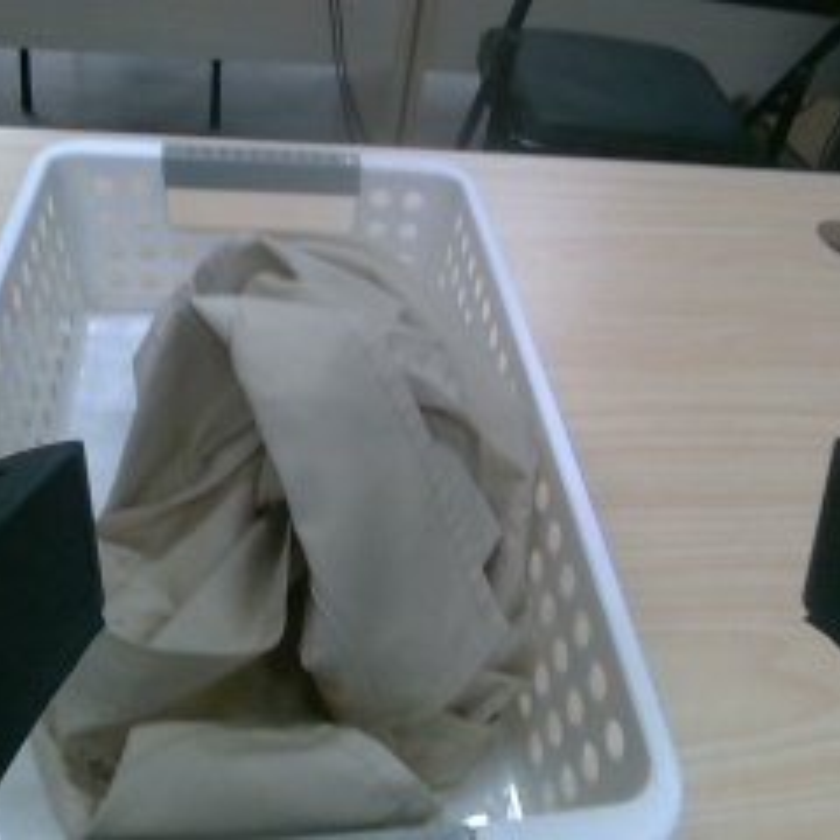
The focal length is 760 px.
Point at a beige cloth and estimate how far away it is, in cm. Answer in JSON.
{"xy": [299, 677], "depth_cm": 16.9}
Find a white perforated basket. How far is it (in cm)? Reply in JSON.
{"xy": [127, 208], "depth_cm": 31.3}
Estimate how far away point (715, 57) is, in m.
1.41
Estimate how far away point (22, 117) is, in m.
1.65
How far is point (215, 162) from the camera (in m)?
0.30
